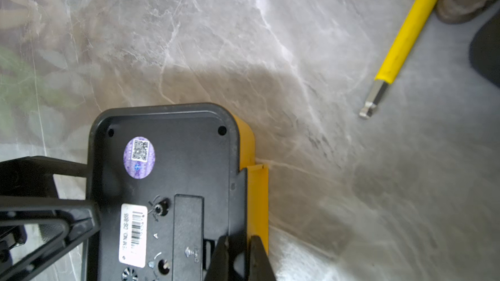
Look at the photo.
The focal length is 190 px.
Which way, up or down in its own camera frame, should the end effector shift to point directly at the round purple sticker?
up
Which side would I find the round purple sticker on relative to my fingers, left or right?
left
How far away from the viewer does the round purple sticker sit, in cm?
11.2
